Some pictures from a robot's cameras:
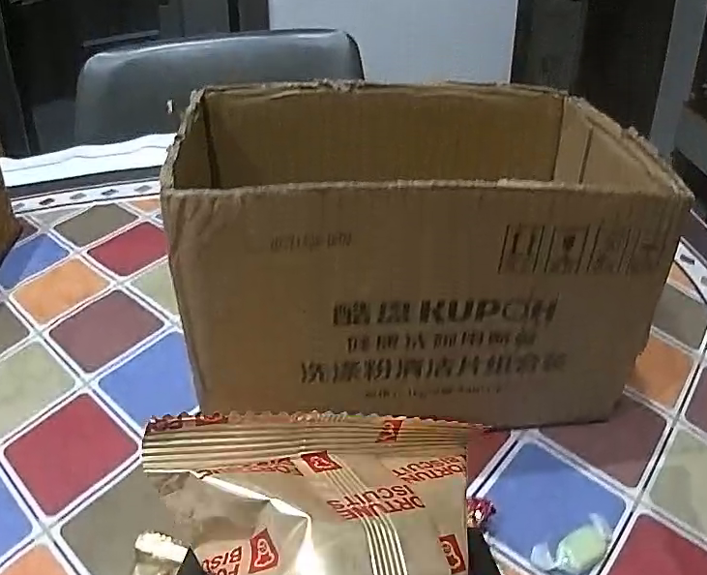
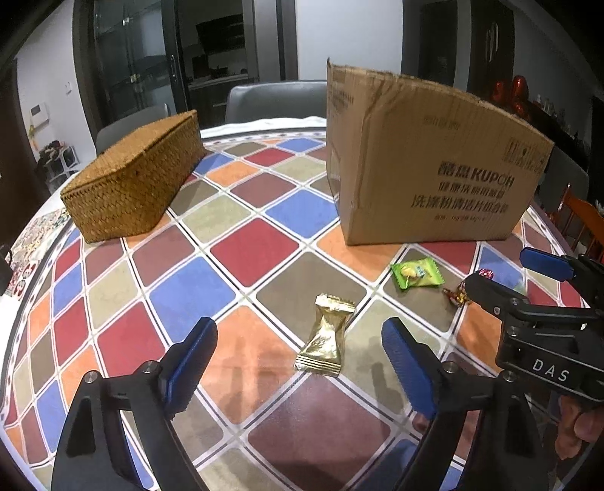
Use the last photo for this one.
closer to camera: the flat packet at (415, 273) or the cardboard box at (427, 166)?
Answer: The cardboard box.
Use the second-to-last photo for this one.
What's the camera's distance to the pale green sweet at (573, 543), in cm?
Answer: 24.7 cm.
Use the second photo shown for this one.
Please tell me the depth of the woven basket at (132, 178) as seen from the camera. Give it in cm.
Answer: 19.9 cm.
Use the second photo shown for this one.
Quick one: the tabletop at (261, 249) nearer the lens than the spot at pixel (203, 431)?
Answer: Nope.
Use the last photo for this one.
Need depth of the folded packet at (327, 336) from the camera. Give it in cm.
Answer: 14.4 cm.
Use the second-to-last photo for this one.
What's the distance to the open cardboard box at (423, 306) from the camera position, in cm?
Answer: 25.4 cm.
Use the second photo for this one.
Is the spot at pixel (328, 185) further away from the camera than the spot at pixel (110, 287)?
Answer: Yep.
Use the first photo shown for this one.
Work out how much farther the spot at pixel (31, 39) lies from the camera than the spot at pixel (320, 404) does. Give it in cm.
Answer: 262.3 cm.
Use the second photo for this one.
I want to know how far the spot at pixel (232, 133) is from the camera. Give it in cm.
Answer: 48.1 cm.
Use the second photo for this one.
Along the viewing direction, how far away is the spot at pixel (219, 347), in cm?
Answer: 15.2 cm.
